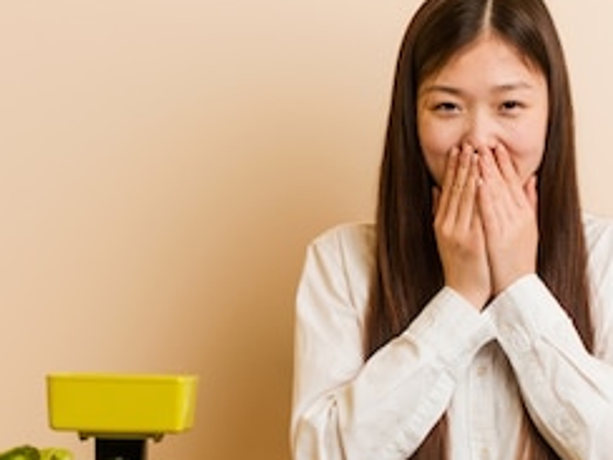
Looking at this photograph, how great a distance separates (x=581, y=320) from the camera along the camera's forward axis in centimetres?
279

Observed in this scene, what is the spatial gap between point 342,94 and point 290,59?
0.11 m

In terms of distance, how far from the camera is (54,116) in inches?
128

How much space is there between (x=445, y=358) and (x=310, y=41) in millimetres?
804

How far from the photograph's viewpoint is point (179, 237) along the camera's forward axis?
326 cm

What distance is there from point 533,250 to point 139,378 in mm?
694

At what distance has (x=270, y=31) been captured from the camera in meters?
3.25

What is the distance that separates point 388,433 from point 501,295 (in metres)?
0.25

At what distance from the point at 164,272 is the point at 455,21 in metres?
0.73

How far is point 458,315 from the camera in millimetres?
2661

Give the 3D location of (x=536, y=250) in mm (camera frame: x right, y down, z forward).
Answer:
(328, 29, 2811)

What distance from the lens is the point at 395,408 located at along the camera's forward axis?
2600 mm

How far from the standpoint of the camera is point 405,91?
286 cm

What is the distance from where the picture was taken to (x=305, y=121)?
10.7ft

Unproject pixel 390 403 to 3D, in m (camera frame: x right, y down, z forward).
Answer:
(0.11, 0.23, 2.60)

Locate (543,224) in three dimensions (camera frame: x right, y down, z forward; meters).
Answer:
(0.34, -0.01, 2.86)

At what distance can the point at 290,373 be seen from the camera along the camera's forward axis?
329 cm

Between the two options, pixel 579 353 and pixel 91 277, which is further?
pixel 91 277

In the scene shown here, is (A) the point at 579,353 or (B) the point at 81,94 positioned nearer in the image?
(A) the point at 579,353

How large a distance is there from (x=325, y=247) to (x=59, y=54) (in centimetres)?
66
